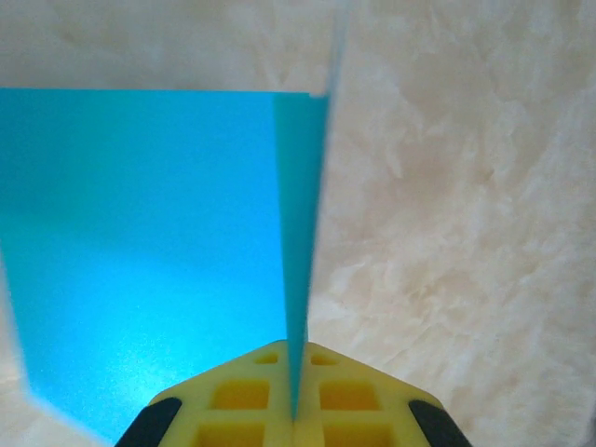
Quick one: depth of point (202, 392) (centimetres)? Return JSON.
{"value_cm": 6.6}

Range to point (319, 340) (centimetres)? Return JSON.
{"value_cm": 19.2}

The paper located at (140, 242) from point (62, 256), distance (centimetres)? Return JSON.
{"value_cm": 2.4}

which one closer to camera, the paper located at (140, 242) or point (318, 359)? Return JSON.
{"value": "point (318, 359)"}

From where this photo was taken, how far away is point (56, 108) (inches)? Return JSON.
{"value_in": 4.3}

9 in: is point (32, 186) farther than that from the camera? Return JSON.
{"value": false}

